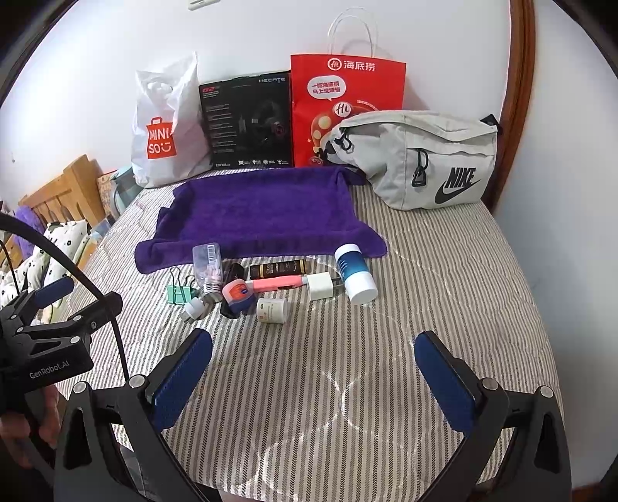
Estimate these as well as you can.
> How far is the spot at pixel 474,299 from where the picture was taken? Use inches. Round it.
Estimated at 11 in.
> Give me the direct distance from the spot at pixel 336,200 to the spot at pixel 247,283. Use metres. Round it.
Just about 0.23 m.
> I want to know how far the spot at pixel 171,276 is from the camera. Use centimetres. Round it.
Close to 32 cm.
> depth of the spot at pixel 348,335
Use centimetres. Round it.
The spot at pixel 348,335 sits about 26 cm away.
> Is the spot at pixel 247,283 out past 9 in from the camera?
Yes
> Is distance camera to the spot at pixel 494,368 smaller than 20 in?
Yes
